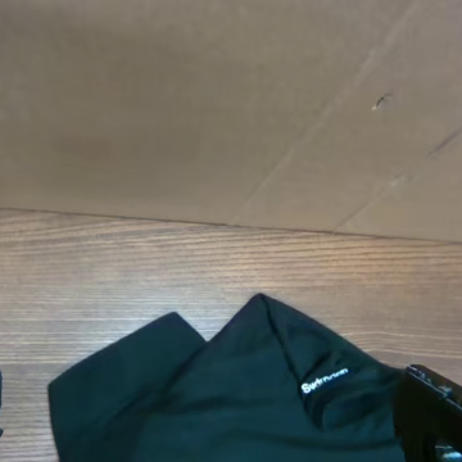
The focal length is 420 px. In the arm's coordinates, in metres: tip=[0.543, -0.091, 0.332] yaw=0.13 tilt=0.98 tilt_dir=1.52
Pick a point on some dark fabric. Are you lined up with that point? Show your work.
Dark fabric: at (171, 398)
Where the gripper would land if lowered straight down: (100, 437)
Gap right in the picture ~ 0.064 m
Gap up in the picture ~ 0.036 m
Picture right, in the arm's axes = (cos(yaw), sin(yaw)) = (cos(0.13), sin(0.13)) = (0.992, 0.130)
Picture up, in the arm's axes = (-sin(yaw), cos(yaw)) = (-0.130, 0.992)
Move = gap right * picture right + gap up * picture up = 0.064 * (0.992, 0.130) + 0.036 * (-0.130, 0.992) = (0.059, 0.044) m
New position = tip + move = (0.543, -0.091) + (0.059, 0.044) = (0.602, -0.047) m
Distance to move = sqrt(0.059**2 + 0.044**2) = 0.074 m
Lined up (within 0.02 m)? 0.074 >= 0.02, so no
